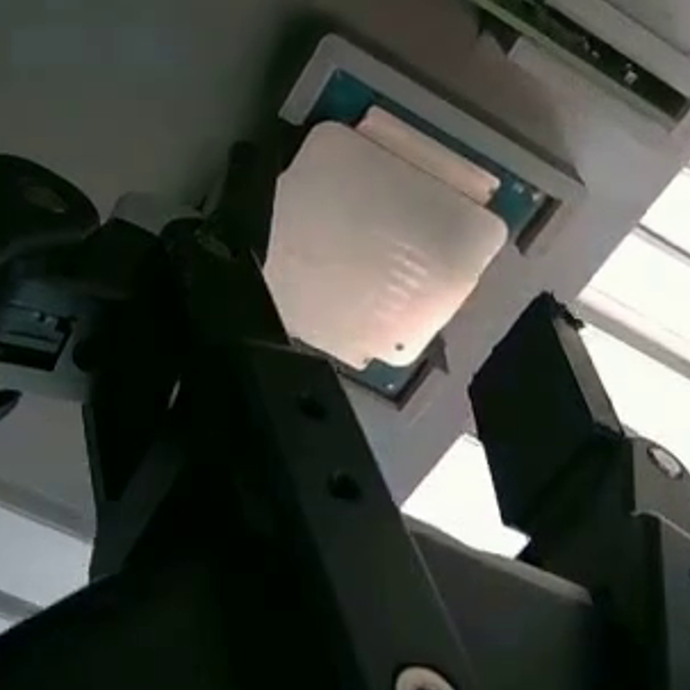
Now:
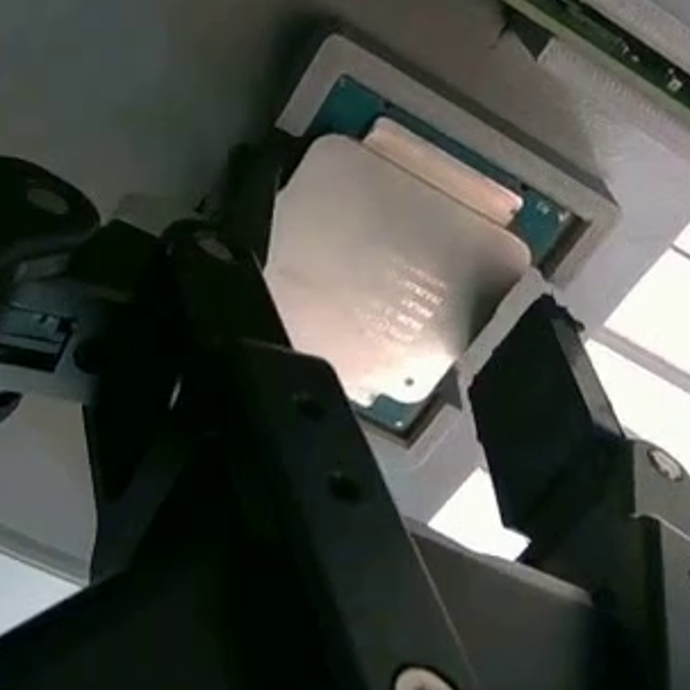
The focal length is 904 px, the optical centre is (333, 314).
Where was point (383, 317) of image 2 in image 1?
[375, 289]
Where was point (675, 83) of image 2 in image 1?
[631, 75]
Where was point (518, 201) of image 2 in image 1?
[495, 182]
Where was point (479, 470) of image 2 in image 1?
[467, 439]
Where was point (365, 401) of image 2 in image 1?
[359, 365]
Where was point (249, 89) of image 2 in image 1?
[254, 83]
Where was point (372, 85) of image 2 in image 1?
[364, 78]
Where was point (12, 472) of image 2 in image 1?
[37, 436]
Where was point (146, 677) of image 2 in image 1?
on the gripper
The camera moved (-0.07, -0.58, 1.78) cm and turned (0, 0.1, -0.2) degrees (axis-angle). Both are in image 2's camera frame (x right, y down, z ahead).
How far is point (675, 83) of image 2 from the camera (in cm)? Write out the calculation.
Same point in image 1: (631, 75)
Lens distortion: small
With the camera's turn undone = (631, 75) rotated by (0, -0.1, 0.2) degrees = (630, 76)
Shift in x = 630 − 675 = -45 px
Pixels from centre = 630 − 333 = 297 px
Depth = (focal length × move right − pixels from centre × move ahead) / shift = (904 × (-0.07) − 297 × 1.78) / (-45) = (-63.28 − 528.66) / (-45) = -591.94 / (-45) = 13.2 cm
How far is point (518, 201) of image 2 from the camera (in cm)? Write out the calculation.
Same point in image 1: (495, 182)
Lens distortion: small
With the camera's turn undone = (495, 182) rotated by (0, -0.1, 0.2) degrees = (494, 183)
Shift in x = 494 − 518 = -24 px
Pixels from centre = 494 − 333 = 161 px
Depth = (focal length × move right − pixels from centre × move ahead) / shift = (904 × (-0.07) − 161 × 1.78) / (-24) = (-63.28 − 286.58) / (-24) = -349.86 / (-24) = 14.6 cm
